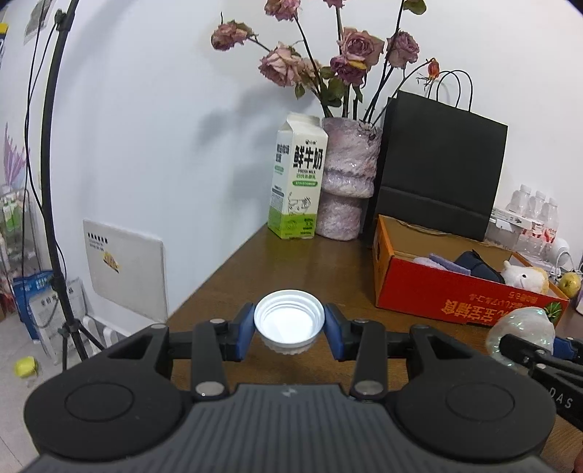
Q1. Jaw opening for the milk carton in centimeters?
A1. 9.2 cm

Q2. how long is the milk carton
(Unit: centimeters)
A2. 23.8 cm

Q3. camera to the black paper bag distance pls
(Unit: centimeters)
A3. 45.8 cm

